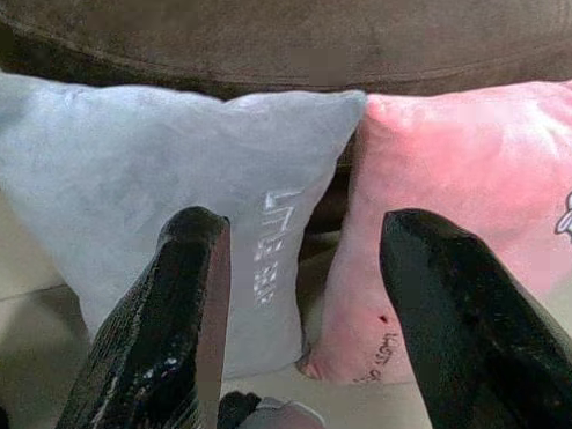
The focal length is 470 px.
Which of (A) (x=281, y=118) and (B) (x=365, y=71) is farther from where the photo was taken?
(B) (x=365, y=71)

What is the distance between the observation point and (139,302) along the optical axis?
6.7 centimetres

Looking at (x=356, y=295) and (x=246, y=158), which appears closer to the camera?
(x=246, y=158)

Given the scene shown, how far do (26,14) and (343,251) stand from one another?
0.32 metres

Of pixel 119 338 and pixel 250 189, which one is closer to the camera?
pixel 119 338

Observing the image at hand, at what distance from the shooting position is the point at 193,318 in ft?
0.21

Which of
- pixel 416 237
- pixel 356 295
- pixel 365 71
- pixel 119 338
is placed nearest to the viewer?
pixel 119 338

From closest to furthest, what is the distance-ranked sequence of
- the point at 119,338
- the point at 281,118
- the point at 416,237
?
the point at 119,338 → the point at 416,237 → the point at 281,118

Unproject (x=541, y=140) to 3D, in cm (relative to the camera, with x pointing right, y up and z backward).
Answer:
(18.3, 5.3, -33.8)

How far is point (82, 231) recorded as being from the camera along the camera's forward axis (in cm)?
31.2

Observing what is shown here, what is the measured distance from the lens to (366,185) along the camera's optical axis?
350 millimetres

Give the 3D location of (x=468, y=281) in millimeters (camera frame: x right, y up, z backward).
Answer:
(27, -10, -71)

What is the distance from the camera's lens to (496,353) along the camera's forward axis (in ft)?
0.20

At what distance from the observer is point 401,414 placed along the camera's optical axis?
56.6cm

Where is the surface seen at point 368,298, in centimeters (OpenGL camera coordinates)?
(7.5, -7.7, -43.7)

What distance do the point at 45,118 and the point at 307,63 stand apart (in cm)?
17.8

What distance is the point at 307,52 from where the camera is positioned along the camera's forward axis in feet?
1.08

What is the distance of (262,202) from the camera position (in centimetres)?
30.5

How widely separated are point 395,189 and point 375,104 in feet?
0.21

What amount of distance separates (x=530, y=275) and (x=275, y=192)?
0.25 metres

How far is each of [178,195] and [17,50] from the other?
0.685ft

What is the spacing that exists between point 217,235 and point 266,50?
27.3cm

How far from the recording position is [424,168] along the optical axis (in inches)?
12.93
